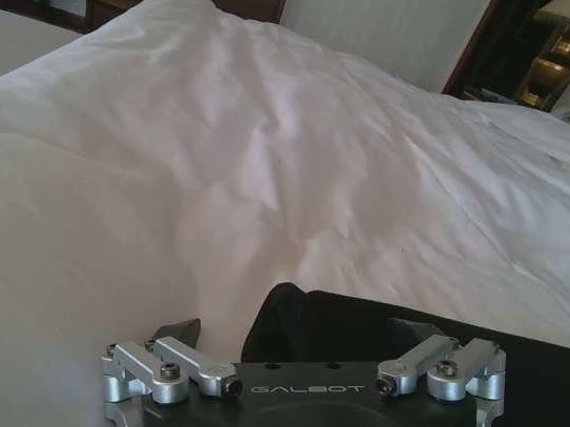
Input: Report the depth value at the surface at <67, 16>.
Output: 2.855 metres
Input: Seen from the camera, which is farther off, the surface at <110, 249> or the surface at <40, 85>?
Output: The surface at <40, 85>
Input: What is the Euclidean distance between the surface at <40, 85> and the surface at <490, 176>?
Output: 0.565 metres
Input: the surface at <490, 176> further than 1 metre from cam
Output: No
